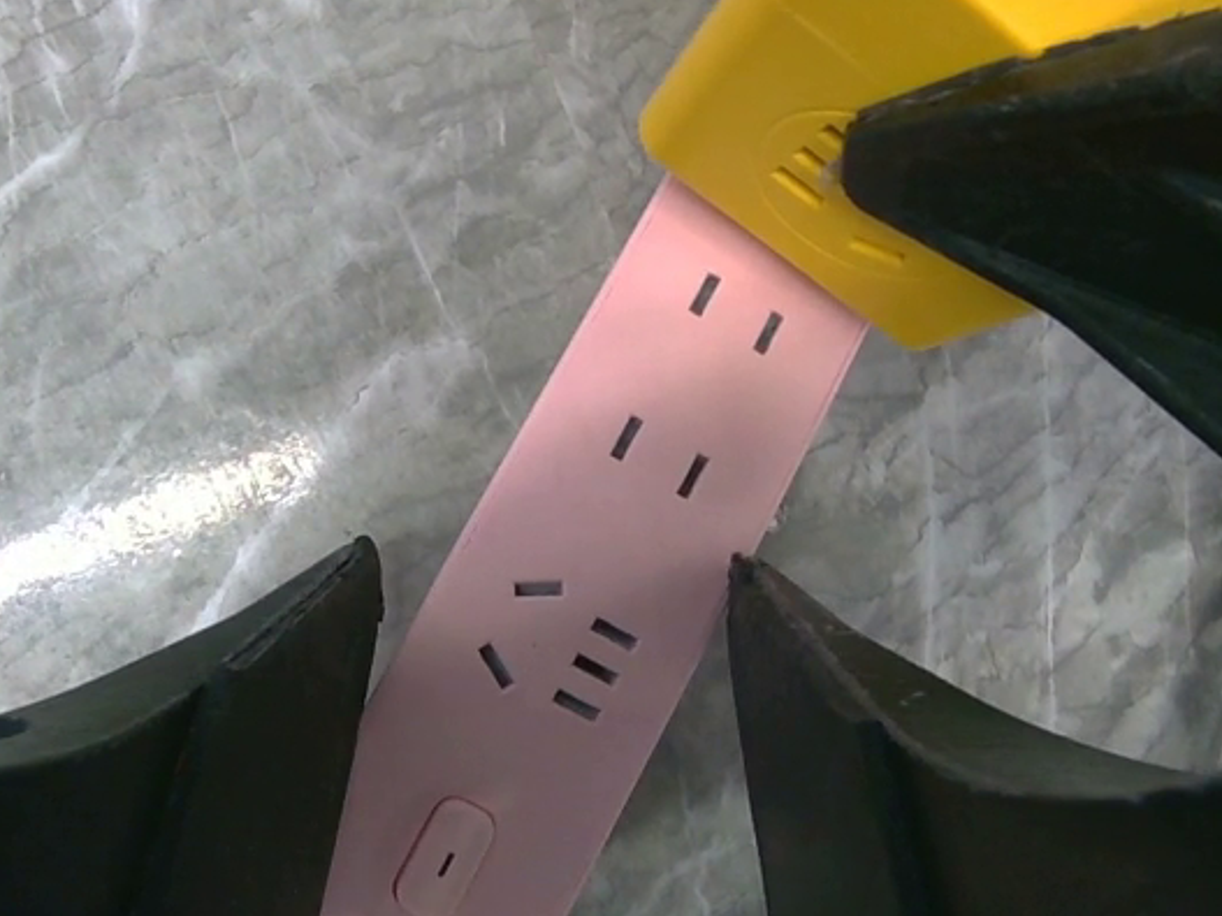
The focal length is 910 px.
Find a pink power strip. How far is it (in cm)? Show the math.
Position in the image: (527, 699)
Endpoints: (442, 571), (678, 696)
Apparent size = √((678 − 442)² + (696 − 571)²) = 267 px
True size ≈ 4.2 cm
Distance from the camera = focal length × true size / apparent size = 910 × 4.2 / 267 = 14.3 cm
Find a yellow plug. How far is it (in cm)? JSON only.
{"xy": [861, 3], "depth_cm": 9.0}
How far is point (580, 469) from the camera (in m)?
0.143
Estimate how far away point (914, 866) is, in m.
0.065
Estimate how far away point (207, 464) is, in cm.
16.2
